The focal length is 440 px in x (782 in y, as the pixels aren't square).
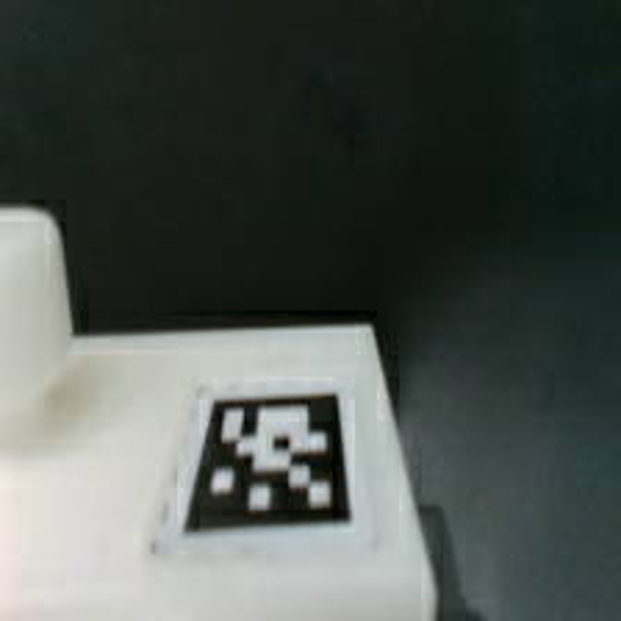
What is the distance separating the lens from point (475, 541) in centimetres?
10.8

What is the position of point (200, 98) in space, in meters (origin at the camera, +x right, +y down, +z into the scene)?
(-0.023, -0.024, 0.090)

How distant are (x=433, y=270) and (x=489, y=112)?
2.1 centimetres

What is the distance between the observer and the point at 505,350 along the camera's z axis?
10.0 centimetres

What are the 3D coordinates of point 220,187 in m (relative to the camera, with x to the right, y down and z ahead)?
(-0.020, -0.014, 0.093)

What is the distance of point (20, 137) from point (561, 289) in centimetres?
11.7

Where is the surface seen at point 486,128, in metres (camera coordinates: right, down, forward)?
(0.036, -0.021, 0.092)

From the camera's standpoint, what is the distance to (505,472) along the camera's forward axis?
4.13 inches

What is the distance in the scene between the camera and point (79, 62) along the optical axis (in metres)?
0.088

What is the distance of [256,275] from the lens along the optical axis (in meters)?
0.096

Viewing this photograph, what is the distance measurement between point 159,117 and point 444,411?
0.073 m

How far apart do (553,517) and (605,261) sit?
0.036 meters

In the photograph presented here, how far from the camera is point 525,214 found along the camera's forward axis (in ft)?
0.311

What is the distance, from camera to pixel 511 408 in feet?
0.335

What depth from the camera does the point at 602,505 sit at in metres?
0.107

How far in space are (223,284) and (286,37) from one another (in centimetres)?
3.2

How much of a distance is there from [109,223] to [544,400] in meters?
0.100

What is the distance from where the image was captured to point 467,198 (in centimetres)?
9.4
